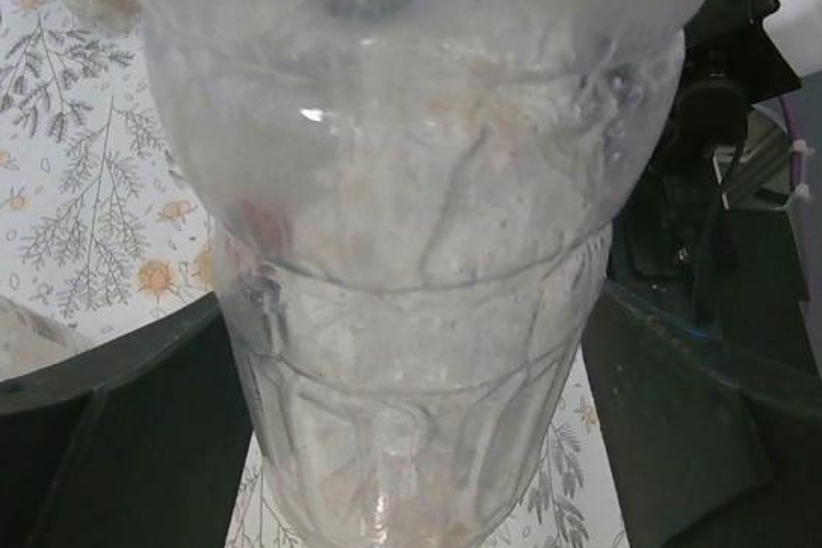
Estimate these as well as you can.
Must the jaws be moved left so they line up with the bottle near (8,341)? Yes.
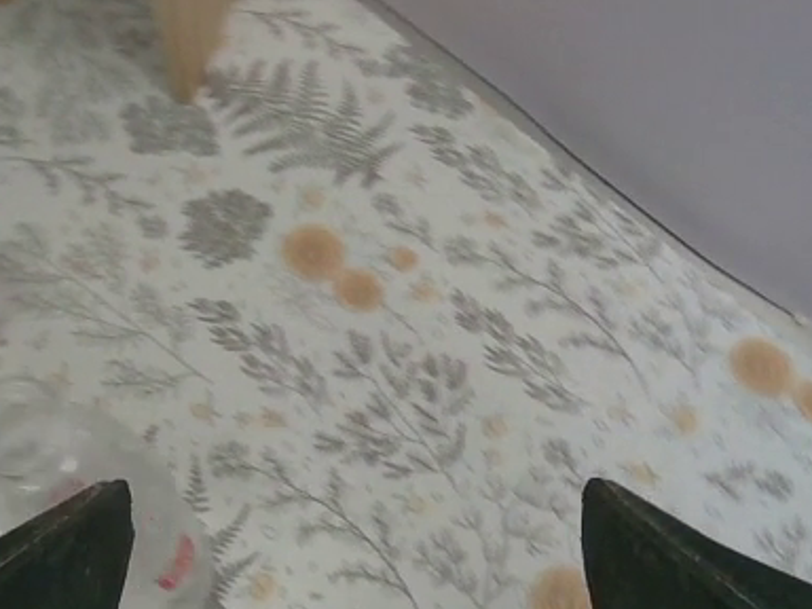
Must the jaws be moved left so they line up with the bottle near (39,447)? Yes.
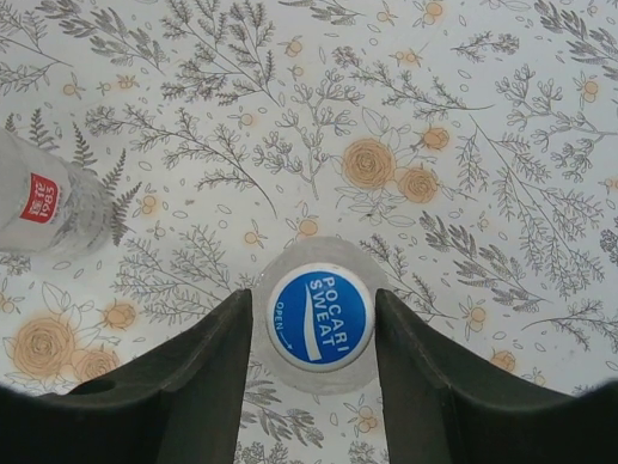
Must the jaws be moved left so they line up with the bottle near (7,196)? Yes.
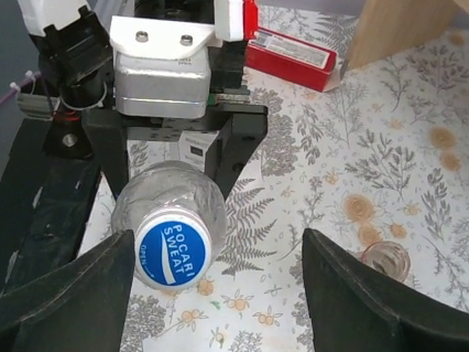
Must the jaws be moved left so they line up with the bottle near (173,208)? Yes.
